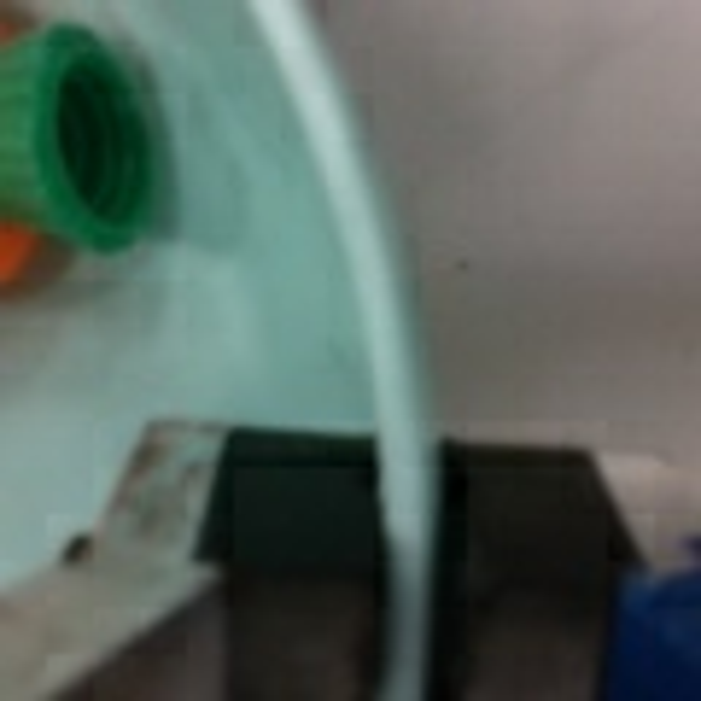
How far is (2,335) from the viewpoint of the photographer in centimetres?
11.3

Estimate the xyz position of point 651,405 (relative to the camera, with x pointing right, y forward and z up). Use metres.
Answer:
(0.042, 0.136, -0.004)

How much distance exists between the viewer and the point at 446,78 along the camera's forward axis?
0.422ft

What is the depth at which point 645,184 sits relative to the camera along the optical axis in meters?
0.131

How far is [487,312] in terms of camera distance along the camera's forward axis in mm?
133

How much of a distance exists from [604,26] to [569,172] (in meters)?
0.021

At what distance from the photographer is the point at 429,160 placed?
130 mm

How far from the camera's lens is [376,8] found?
127 mm

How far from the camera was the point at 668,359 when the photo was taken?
5.31 inches

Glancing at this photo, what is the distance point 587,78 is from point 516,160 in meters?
0.015

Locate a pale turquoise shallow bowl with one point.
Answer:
(219, 335)

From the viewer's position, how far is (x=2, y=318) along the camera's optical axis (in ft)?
0.370

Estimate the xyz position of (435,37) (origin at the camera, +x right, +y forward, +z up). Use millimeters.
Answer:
(8, 128, 49)

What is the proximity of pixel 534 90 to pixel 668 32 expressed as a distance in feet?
0.067
